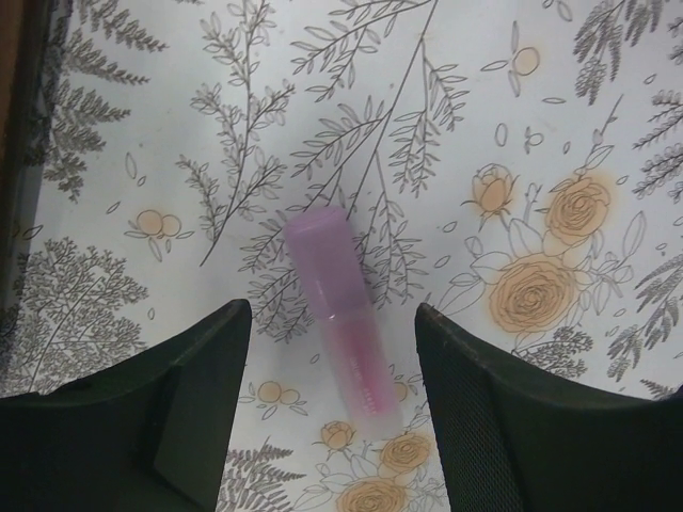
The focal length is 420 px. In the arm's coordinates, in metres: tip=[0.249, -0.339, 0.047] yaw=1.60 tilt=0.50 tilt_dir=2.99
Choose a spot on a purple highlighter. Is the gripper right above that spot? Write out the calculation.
Purple highlighter: pixel (318, 237)
Where the gripper would land: (327, 297)
Offset right in the picture: about -0.003 m
Offset up in the picture: about 0.024 m
Picture right, in the arm's axes = (cos(yaw), sin(yaw)) = (cos(1.60), sin(1.60)) = (-0.029, 1.000)
Picture up, in the arm's axes = (-sin(yaw), cos(yaw)) = (-1.000, -0.029)
Move = offset right * picture right + offset up * picture up = -0.003 * (-0.029, 1.000) + 0.024 * (-1.000, -0.029) = (-0.024, -0.004) m
Goal = tip + move = (0.249, -0.339) + (-0.024, -0.004) = (0.225, -0.343) m
Distance to move = sqrt((-0.024)^2 + (-0.004)^2) = 0.024 m
Lined up (within 0.02 m)? 0.024 >= 0.02, so no
